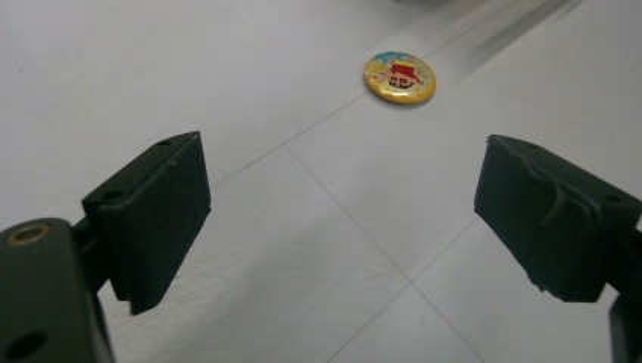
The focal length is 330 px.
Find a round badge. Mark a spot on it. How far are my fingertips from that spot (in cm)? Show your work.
Where the fingertips would meet: at (335, 167), depth ≈ 10.8 cm
Round badge: at (400, 76), depth ≈ 19.5 cm
Ahead = object depth - fingertip depth = 19.5 - 10.8 = 8.7 cm
Right of the fingertips ≈ 4.2 cm
Down from the fingertips ≈ -5.8 cm
Distance = sqrt(ahead^2 + right^2 + down^2) = sqrt(8.7^2 + 4.2^2 + (-5.8)^2) = 11.3 cm
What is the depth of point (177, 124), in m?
0.177
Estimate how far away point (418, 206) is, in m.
0.161
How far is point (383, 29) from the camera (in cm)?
22.6
